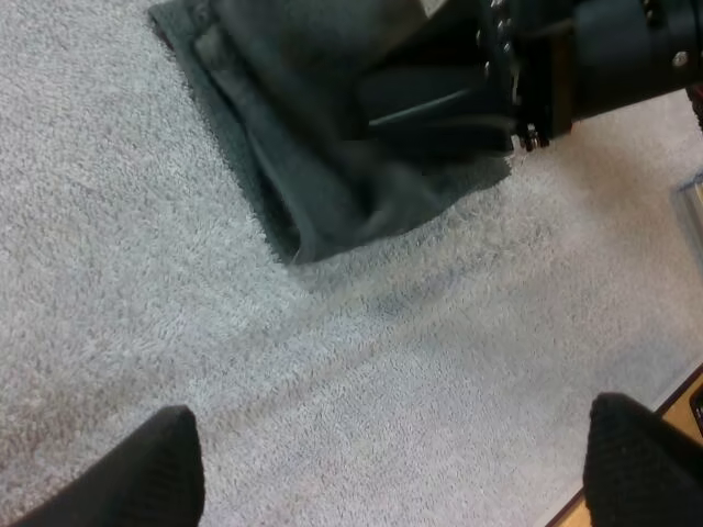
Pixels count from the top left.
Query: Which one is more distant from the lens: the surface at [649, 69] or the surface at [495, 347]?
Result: surface at [495, 347]
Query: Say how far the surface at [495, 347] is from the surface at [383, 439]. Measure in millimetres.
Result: 98
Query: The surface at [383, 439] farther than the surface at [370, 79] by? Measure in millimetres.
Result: 61
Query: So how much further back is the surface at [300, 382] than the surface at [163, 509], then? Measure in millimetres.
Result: 228
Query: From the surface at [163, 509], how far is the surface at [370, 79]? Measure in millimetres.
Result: 218
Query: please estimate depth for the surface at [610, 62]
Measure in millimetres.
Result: 250
